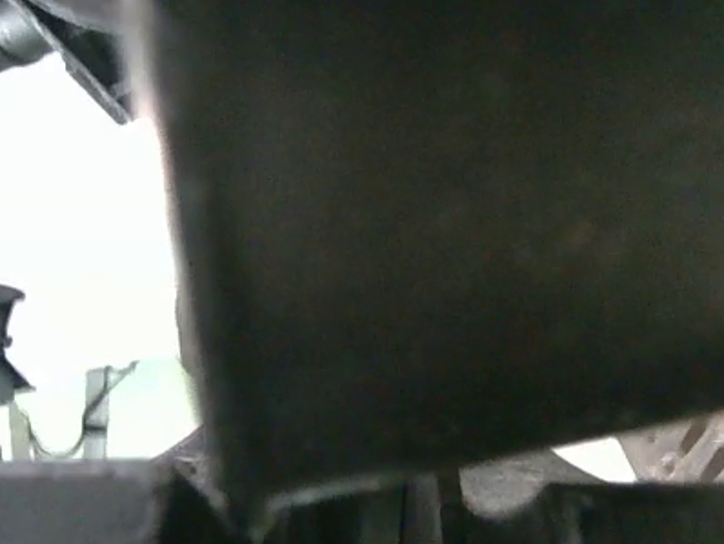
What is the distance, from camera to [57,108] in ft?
2.67

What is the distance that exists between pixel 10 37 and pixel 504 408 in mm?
413

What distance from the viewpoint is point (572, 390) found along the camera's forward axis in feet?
0.18

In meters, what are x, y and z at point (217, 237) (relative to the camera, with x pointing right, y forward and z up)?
(-0.009, 0.044, 0.002)

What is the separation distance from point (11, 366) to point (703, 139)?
627 mm

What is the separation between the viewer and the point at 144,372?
988 millimetres

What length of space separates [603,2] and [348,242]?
2.0 cm

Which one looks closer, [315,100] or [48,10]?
[315,100]

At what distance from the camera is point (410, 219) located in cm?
4.4

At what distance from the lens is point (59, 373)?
600mm

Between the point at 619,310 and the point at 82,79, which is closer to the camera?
the point at 619,310

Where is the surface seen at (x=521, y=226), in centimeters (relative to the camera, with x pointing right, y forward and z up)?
(1.0, 4.6, 0.3)

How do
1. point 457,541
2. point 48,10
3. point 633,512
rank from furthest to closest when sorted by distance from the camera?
point 48,10 > point 457,541 > point 633,512

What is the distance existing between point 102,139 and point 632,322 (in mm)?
874

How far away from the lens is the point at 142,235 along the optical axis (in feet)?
3.00

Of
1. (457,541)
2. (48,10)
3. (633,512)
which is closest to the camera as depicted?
(633,512)

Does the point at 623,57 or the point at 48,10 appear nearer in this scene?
the point at 623,57

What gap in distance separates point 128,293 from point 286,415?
0.57 metres

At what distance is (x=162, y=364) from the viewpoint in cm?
99.3

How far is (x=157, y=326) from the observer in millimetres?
583

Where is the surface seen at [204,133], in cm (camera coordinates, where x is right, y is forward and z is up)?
(-0.9, 4.0, 0.8)

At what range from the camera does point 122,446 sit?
101.6 centimetres
